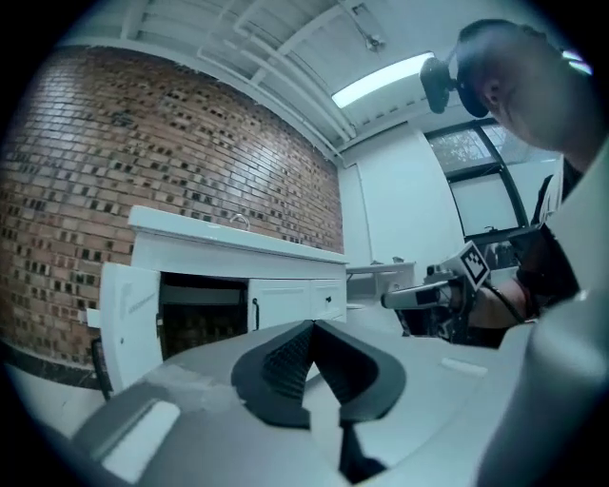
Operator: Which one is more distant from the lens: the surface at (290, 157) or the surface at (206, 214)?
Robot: surface at (290, 157)
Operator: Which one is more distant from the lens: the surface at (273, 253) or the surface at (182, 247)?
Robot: surface at (273, 253)
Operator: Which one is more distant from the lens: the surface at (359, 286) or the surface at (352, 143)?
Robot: surface at (352, 143)
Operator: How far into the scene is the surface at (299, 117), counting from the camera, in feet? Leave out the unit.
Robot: 4.8
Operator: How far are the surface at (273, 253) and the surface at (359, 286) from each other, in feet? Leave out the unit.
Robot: 4.5
